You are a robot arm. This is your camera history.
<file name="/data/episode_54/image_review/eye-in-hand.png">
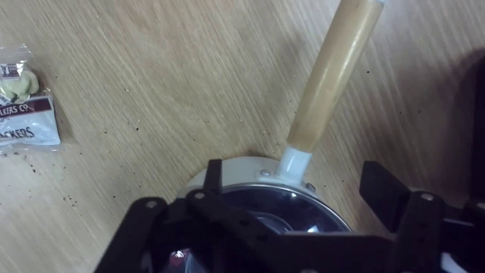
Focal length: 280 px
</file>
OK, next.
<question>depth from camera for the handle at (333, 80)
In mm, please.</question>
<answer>The distance between the lens and the handle at (333, 80) is 174 mm.</answer>
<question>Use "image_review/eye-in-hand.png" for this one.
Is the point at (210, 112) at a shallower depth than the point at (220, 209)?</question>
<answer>No.</answer>
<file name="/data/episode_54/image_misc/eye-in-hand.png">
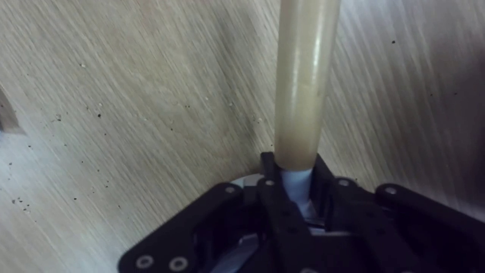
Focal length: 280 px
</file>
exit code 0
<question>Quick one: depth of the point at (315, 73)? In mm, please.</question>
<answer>The estimated depth of the point at (315, 73) from the camera is 117 mm.</answer>
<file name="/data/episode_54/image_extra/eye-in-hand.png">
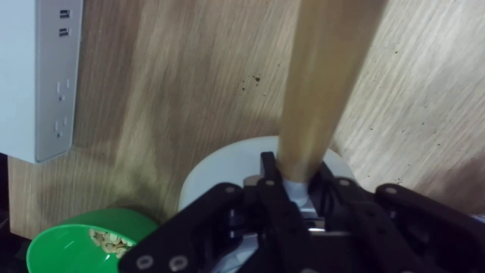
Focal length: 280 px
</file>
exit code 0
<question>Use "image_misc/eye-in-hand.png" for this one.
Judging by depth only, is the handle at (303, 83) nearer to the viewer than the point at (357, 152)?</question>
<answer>Yes.</answer>
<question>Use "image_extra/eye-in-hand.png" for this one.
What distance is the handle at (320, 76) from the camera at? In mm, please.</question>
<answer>In camera coordinates, the handle at (320, 76) has a depth of 97 mm.</answer>
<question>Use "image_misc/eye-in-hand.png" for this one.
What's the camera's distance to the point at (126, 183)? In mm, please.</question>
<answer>The estimated depth of the point at (126, 183) from the camera is 226 mm.</answer>
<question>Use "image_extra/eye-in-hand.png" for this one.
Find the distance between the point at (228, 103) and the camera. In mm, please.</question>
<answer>The point at (228, 103) has a depth from the camera of 251 mm.</answer>
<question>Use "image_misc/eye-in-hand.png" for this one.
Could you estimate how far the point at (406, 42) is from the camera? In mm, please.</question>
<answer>The point at (406, 42) has a depth from the camera of 197 mm.</answer>
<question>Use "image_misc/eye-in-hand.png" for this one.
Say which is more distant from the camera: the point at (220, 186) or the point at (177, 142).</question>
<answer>From the camera's viewpoint, the farther of the point at (220, 186) and the point at (177, 142) is the point at (177, 142).</answer>
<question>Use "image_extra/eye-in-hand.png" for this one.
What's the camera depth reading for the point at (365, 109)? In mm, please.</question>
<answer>The point at (365, 109) lies at roughly 241 mm from the camera.</answer>
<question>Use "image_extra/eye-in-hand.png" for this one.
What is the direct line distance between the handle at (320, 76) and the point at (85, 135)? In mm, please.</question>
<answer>Going straight from the handle at (320, 76) to the point at (85, 135) covers 263 mm.</answer>
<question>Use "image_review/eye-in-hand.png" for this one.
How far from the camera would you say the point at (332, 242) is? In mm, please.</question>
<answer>From the lens, the point at (332, 242) is about 92 mm away.</answer>
